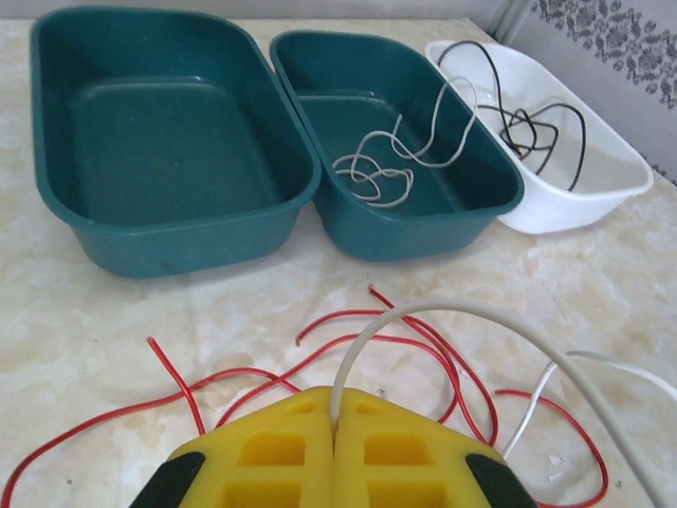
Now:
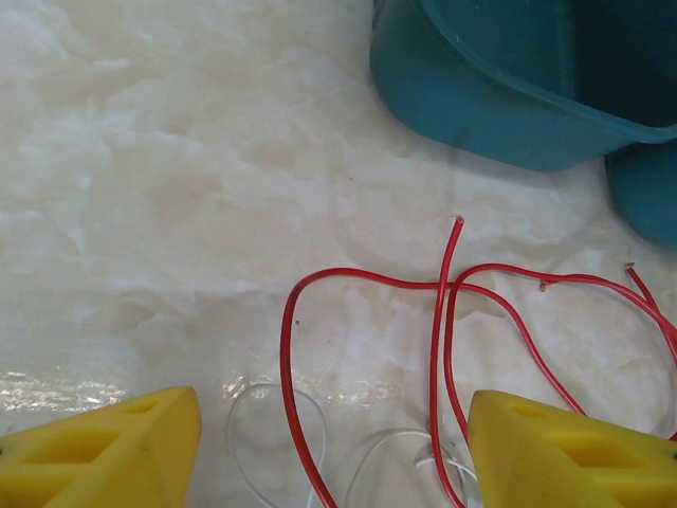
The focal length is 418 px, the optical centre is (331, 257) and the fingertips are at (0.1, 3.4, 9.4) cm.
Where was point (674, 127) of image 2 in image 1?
[305, 191]
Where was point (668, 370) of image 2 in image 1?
[432, 353]
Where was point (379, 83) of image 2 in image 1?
[93, 260]
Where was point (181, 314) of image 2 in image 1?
out of view
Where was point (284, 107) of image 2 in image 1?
[17, 313]
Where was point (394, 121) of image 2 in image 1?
[122, 279]
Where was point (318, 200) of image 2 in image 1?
[68, 371]
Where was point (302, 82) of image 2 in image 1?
[31, 286]
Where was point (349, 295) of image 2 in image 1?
[116, 434]
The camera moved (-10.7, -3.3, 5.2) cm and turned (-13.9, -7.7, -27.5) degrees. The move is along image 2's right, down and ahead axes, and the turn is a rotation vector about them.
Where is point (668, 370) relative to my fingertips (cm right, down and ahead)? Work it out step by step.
Same point in image 1: (432, 353)
Lens distortion: small
Corrected for the turn = (432, 353) rotated by (13.9, 7.7, 27.5) degrees = (454, 304)
Shift in x = 454 - 668 = -214 px
Pixels from centre = 454 - 331 = 123 px
Depth = (focal length · move right - pixels from centre · move ahead) / shift = (418 · (-10.7) - 123 · 5.2) / (-214) = (-4472.6 - 639.6) / (-214) = -5112.2 / (-214) = 23.9 cm
Right of the camera ≈ 19.5 cm
Down from the camera ≈ 6.6 cm
Offset = (right, down, depth) - fingertips = (19.5, 6.6, 23.9) - (0.1, 3.4, 9.4) = (19.4, 3.2, 14.5) cm
Between the fingers? no
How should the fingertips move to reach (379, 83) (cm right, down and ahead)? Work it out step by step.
Same point in image 1: (93, 260)
Lens distortion: small
Corrected for the turn = (93, 260) rotated by (13.9, 7.7, 27.5) degrees = (198, 65)
Shift in x = 198 - 379 = -181 px
Pixels from centre = 198 - 331 = -133 px
Depth = (focal length · move right - pixels from centre · move ahead) / shift = (418 · (-10.7) - (-133) · 5.2) / (-181) = (-4472.6 - (-691.6)) / (-181) = -3781 / (-181) = 20.9 cm
Right of the camera = (x - centre x) · depth / focal length = (379 - 331) · 20.9 / 418 = 2.4 cm
Down from the camera = (y - centre y) · depth / focal length = (83 - 257) · 20.9 / 418 = -8.7 cm
Offset = (right, down, depth) - fingertips = (2.4, -8.7, 20.9) - (0.1, 3.4, 9.4) = (2.3, -12.1, 11.5) cm
Between the fingers? no
